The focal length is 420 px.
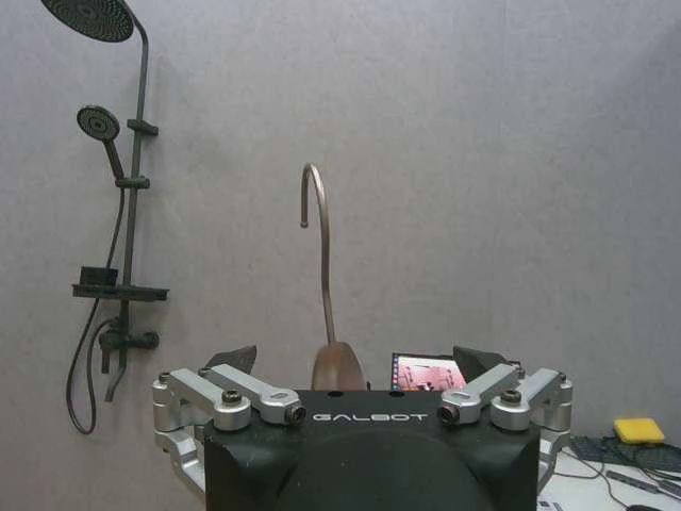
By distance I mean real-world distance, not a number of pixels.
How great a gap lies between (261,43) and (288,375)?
3.714ft

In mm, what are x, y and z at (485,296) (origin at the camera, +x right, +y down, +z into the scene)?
(471, 121, 1324)

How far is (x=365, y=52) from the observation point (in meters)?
1.386

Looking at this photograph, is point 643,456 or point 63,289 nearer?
point 643,456

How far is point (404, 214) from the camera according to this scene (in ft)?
4.454

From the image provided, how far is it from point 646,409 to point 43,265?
6.746ft

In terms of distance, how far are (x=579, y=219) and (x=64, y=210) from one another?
1.746 m

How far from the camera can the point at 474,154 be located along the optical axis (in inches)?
52.75

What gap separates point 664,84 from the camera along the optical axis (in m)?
1.285

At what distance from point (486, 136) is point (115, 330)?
1383 millimetres

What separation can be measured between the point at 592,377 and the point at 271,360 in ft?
3.316

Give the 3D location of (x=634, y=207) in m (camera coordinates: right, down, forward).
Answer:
(0.920, -0.159, 1.285)

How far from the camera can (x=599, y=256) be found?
50.83 inches

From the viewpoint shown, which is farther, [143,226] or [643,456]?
[143,226]

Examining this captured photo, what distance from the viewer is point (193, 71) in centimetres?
144.9

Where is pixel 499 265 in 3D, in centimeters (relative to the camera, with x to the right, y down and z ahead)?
(51.4, 2.3, 132.2)

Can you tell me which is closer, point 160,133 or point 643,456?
point 643,456

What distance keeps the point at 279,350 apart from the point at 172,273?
0.456m

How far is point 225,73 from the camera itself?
143.6 cm

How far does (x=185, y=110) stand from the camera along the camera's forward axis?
1.448m

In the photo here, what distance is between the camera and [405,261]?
1353 millimetres
